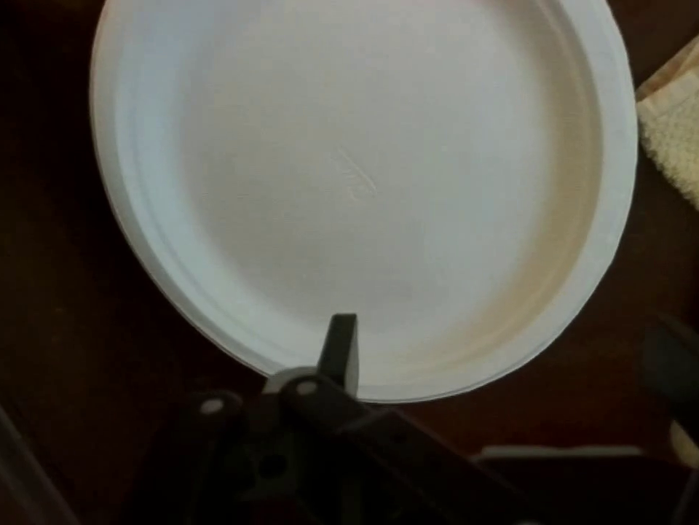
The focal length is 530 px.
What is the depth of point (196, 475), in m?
0.087
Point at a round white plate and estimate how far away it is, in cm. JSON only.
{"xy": [386, 182], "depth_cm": 26.5}
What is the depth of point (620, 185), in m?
0.236
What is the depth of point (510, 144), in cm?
24.7
